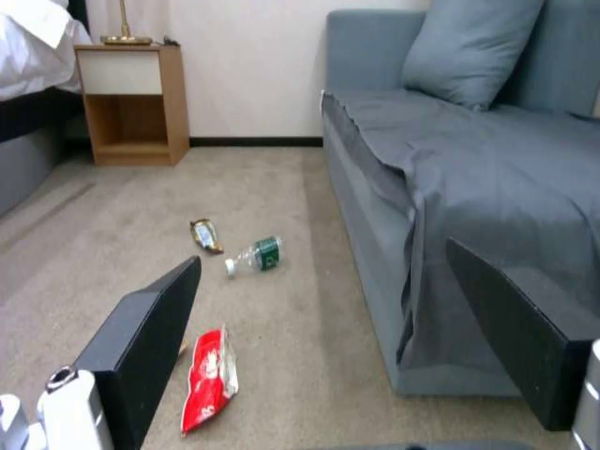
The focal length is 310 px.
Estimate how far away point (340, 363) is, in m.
0.625
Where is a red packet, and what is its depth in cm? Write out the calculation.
Pixel: (213, 385)
Opposite edges: (188, 378), (238, 386)
Size in pixels = √((238 − 188)² + (386 − 378)²) = 51 px
Actual size ≈ 9.3 cm
Distance from the camera = focal length × actual size / size in pixels = 310 × 9.3 / 51 = 56.5 cm
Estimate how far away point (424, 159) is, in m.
0.517
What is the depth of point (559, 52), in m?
0.942
